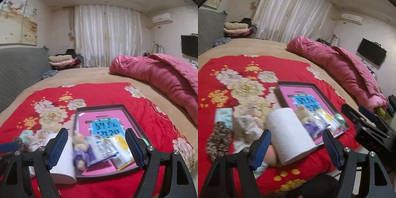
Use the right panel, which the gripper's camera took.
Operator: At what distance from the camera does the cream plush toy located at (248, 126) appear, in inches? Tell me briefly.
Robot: Estimated at 7.3 inches.
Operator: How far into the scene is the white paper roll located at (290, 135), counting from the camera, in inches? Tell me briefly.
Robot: Depth: 7.1 inches.
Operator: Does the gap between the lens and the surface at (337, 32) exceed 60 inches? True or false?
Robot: True.
